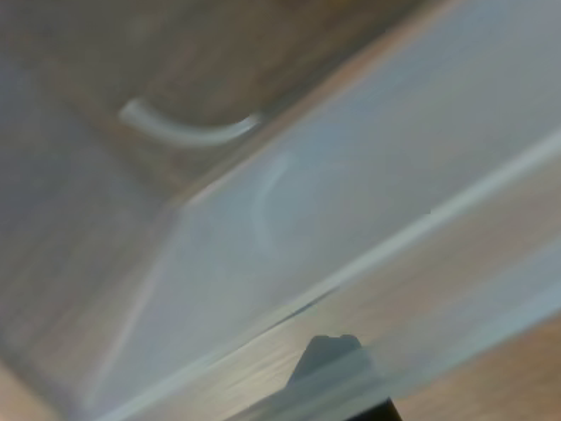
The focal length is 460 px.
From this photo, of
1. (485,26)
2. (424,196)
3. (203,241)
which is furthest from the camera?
(203,241)

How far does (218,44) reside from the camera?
133 mm

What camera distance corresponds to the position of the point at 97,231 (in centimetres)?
16.9

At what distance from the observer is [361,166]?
14.2 centimetres

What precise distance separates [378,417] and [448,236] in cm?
9.7

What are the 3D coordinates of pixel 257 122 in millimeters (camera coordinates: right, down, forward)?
(-7, -27, 141)

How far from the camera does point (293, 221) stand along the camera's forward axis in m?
0.155

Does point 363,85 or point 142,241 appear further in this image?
point 142,241

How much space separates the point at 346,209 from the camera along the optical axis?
149mm

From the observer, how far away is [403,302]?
0.528ft

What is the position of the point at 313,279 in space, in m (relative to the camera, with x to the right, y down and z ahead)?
(0.012, 0.024, 0.163)

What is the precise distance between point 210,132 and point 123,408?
0.435ft

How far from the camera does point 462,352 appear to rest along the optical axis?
166 millimetres

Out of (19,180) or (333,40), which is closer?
(333,40)

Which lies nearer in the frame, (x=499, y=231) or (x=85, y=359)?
(x=499, y=231)

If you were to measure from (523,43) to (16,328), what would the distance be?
20.8 cm

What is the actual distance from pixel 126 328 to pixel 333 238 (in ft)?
0.295

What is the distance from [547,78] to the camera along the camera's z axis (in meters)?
0.120

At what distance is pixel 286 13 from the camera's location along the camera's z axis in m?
0.126

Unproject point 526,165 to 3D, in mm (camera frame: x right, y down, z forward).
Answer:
(75, -14, 132)

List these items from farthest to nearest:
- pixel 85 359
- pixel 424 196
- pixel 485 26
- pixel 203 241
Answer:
1. pixel 85 359
2. pixel 203 241
3. pixel 424 196
4. pixel 485 26

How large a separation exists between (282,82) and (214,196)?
0.044 meters

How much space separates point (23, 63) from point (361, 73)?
10.1 centimetres
